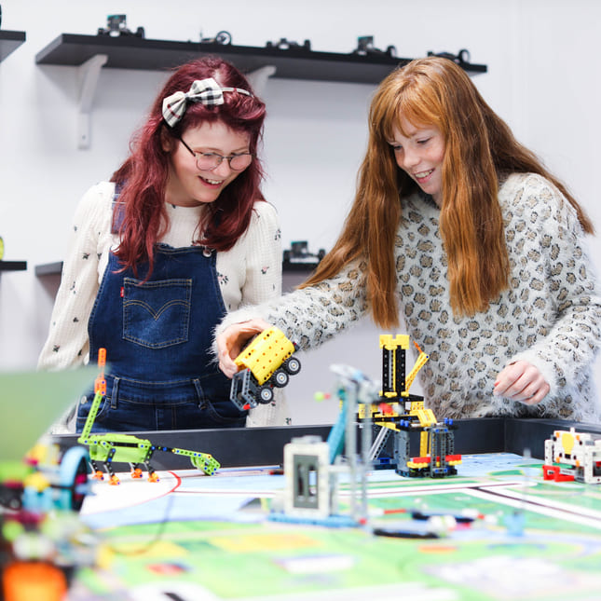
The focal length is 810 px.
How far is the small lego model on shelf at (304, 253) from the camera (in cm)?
241.6
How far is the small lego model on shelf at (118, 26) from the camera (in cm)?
222.1
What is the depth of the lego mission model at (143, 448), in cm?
111.4
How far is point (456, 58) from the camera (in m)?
2.558
